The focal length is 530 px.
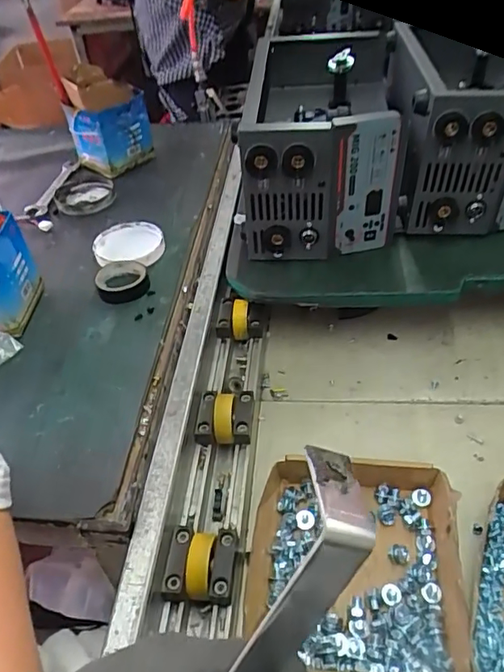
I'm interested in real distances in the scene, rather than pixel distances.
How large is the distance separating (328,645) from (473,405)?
28.7 centimetres

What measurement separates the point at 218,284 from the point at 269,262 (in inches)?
2.57

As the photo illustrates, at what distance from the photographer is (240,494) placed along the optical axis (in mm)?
468

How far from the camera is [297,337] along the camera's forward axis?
25.50 inches

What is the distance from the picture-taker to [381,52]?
74.9 centimetres

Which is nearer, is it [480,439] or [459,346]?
[480,439]

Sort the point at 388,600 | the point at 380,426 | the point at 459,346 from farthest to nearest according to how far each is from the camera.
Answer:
the point at 459,346 > the point at 380,426 > the point at 388,600

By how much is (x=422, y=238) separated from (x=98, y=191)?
0.452 m

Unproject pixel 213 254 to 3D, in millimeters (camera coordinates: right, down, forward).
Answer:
(-46, -98, 641)

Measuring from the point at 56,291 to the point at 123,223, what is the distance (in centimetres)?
12.6

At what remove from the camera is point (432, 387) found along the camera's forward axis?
0.574m

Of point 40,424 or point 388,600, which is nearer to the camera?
point 388,600

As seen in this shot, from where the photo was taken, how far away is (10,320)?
546 mm

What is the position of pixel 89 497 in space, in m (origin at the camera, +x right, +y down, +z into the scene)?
(-0.127, 0.126, 0.414)

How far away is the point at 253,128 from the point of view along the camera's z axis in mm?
519

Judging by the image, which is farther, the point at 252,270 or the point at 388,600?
the point at 252,270

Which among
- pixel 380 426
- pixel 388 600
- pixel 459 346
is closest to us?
pixel 388 600

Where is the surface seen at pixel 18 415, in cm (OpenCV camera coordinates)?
(-21.6, 7.4, 49.3)

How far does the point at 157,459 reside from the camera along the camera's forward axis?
17.33 inches

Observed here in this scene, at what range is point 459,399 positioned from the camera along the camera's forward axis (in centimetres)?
56.0

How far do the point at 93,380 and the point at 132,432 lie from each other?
73 millimetres

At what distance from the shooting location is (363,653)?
0.384 metres

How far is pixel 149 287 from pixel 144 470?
23.5 cm
